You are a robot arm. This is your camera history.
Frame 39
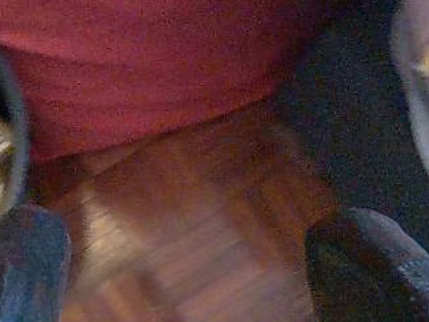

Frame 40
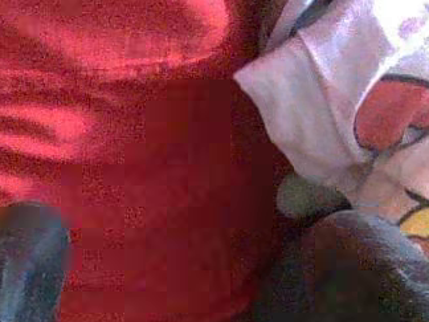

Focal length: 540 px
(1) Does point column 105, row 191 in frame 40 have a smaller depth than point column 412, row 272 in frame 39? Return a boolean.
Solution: False
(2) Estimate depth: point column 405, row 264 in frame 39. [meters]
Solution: 0.079
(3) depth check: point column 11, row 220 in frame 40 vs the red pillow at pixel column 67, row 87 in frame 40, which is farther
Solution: red pillow at pixel column 67, row 87 in frame 40
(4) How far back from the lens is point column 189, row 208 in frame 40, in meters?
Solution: 0.508
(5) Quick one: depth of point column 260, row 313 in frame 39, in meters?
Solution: 0.667
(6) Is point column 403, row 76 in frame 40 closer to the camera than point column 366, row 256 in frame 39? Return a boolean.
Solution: False
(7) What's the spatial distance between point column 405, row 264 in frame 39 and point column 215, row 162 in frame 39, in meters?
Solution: 0.624
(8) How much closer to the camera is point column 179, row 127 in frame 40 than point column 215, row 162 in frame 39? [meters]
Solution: 0.291
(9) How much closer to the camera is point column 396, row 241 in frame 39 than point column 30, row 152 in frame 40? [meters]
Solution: 0.255
